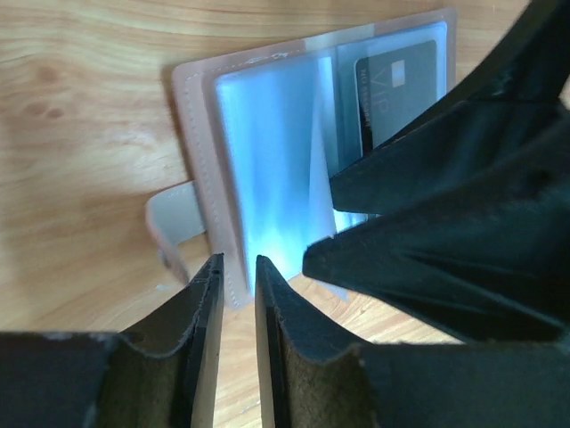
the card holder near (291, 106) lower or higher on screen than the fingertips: higher
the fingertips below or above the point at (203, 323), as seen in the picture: above
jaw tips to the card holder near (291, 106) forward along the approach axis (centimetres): 5.2
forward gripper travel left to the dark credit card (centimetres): 8.2
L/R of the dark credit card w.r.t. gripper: right
